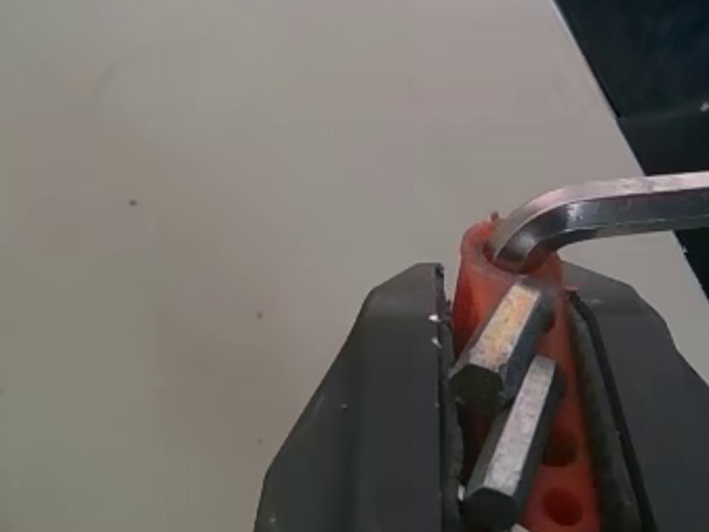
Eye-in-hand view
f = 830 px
1. I'd like the distance from the camera to the surface at <497, 230>. Give it in cm.
around 9 centimetres
2. I want to know how far the surface at <89, 47> is from the camera. Give it in cm.
around 16 centimetres
3. Range to the surface at <484, 316>? Give it in cm.
around 8 centimetres
